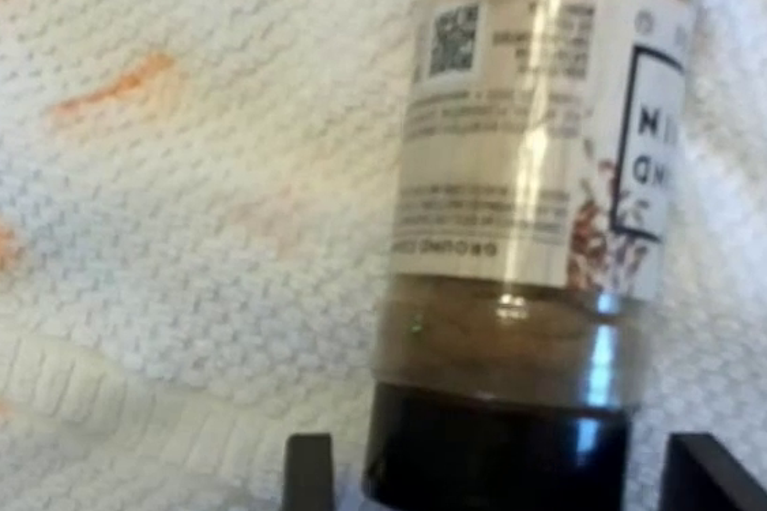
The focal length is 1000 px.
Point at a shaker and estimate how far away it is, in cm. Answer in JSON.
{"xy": [531, 149], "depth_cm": 15.4}
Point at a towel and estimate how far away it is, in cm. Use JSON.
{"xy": [207, 200], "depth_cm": 19.0}
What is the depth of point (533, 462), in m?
0.150
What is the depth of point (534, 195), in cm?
15.4
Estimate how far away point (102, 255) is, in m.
0.192
